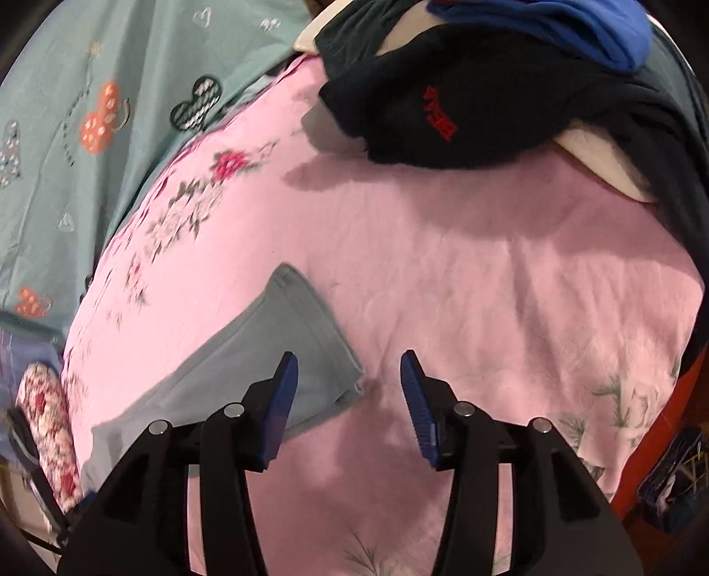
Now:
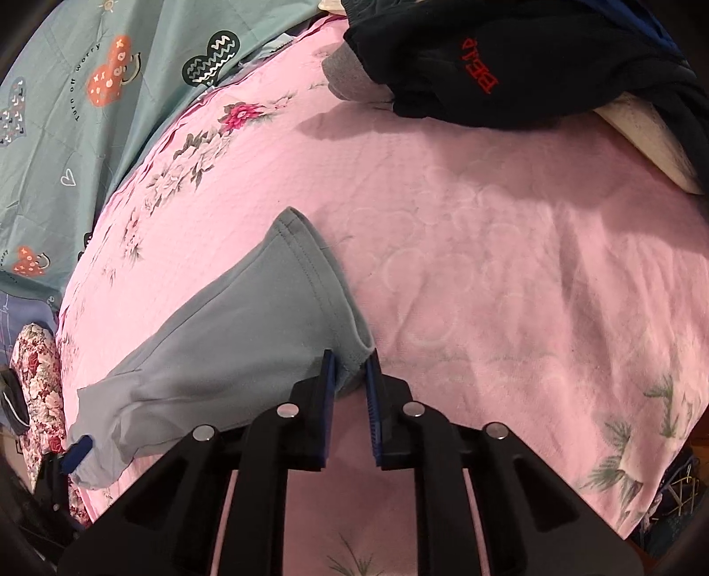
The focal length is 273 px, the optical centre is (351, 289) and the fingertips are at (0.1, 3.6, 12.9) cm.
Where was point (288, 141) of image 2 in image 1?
[275, 193]
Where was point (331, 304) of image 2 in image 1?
[327, 342]
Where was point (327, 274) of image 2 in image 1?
[321, 318]
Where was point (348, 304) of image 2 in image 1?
[342, 341]
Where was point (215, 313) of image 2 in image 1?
[226, 355]
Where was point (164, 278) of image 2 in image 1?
[173, 323]
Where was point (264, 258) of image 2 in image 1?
[265, 307]
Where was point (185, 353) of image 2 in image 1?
[201, 391]
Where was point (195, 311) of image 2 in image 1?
[208, 355]
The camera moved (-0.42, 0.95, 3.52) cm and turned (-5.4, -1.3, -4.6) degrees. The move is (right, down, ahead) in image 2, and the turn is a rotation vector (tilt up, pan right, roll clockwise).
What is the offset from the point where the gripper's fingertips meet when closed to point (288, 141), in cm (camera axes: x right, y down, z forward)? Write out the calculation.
Same point in image 1: (275, 193)
Lens distortion: too large to triangulate
Depth by eye: about 25.2 cm
Right of the camera: about -6.6 cm
Down from the camera: about -15.6 cm
Offset = (right, down, depth) - fingertips = (-6.6, -15.6, 25.2) - (0.1, 3.6, 12.9) = (-6.7, -19.2, 12.3) cm
If I closed now, would that point be between the fingertips? no
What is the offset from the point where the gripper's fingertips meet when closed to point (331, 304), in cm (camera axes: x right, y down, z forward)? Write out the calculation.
Same point in image 1: (327, 342)
Lens distortion: too large to triangulate
Depth by eye: about 13.8 cm
Right of the camera = (x - centre x) * depth / focal length = (331 - 351) * 13.8 / 273 = -1.0 cm
Down from the camera = (y - centre y) * depth / focal length = (304 - 289) * 13.8 / 273 = 0.8 cm
Offset = (right, down, depth) - fingertips = (-1.0, 0.8, 13.8) - (0.1, 3.6, 12.9) = (-1.1, -2.8, 0.9) cm
If I closed now, would that point be between the fingertips? no
